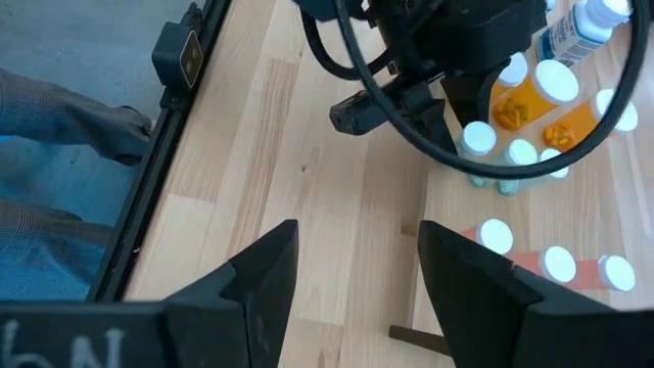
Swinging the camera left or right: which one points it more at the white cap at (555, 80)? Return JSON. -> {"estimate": "right"}
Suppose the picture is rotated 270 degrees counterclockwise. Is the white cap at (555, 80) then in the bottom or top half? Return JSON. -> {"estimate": "bottom"}
